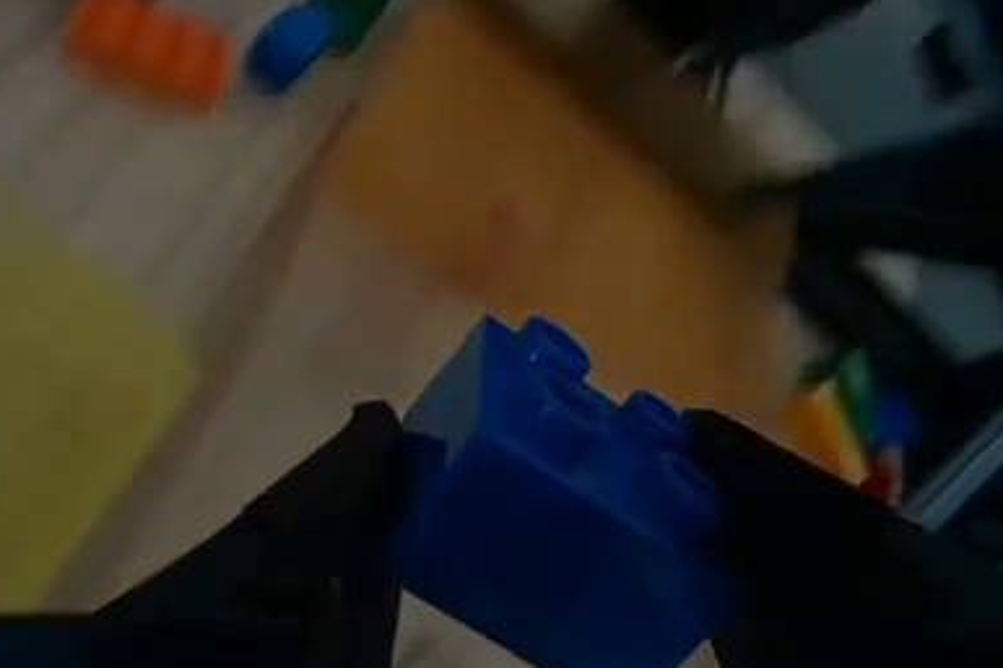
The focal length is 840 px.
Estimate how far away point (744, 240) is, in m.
0.53
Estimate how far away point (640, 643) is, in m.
0.09
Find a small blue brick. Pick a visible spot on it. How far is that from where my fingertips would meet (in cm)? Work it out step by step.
Where the fingertips would meet: at (548, 450), depth ≈ 11.0 cm
Small blue brick: at (565, 505), depth ≈ 8.3 cm
Forward = object depth − fingertip depth = 8.3 − 11.0 = -2.7 cm
Right of the fingertips ≈ -0.1 cm
Down from the fingertips ≈ 0.1 cm
Total distance = √(forward² + right² + down²) = √((-2.7)² + (-0.1)² + 0.1²) = 2.7 cm
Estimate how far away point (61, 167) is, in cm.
33.1
